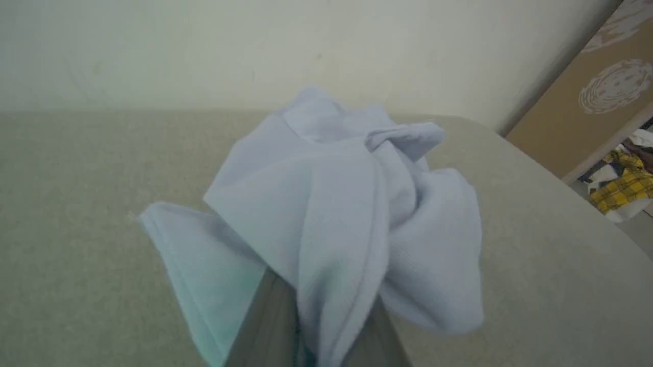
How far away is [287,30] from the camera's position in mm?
416

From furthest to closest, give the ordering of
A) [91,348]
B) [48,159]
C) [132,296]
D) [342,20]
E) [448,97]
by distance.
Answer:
[448,97] → [342,20] → [48,159] → [132,296] → [91,348]

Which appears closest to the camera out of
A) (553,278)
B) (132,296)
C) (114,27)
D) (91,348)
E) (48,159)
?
(91,348)

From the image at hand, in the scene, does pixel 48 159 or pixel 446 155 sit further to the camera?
pixel 446 155

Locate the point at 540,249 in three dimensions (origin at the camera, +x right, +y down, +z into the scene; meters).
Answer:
(0.246, 0.081, 0.276)

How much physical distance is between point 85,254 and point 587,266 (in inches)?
19.17

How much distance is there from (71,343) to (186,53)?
39.4 centimetres

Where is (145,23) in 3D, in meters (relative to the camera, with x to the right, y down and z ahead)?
(-0.246, -0.215, 0.334)

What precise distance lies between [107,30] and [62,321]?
37.5 cm

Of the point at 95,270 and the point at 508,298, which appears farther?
the point at 508,298

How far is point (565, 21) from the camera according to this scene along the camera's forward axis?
0.699 m

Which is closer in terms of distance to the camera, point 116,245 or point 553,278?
point 116,245

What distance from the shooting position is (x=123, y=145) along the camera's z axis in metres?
0.229

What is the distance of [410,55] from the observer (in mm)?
556

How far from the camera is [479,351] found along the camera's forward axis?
17.4 cm

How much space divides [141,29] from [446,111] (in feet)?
2.527

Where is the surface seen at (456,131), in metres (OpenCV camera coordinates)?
(0.257, -0.092, 0.485)

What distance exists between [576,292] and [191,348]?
1.167ft

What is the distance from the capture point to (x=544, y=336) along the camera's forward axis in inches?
7.86

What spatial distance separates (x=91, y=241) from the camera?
0.508ft

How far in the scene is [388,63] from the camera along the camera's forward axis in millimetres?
548

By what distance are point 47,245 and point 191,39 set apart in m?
0.339

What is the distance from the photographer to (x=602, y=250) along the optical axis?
325 mm
